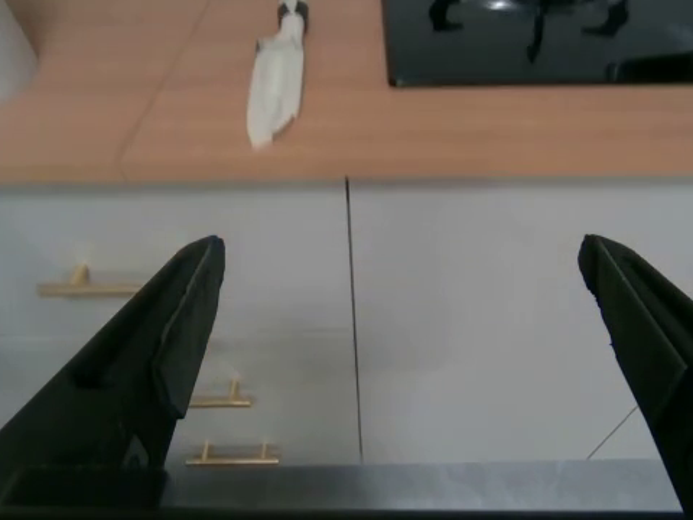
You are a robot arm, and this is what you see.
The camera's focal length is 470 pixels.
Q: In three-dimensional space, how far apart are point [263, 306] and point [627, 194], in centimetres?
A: 36.4
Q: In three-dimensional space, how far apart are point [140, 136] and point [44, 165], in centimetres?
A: 6.8
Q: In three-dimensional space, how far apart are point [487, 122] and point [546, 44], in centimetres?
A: 15.1
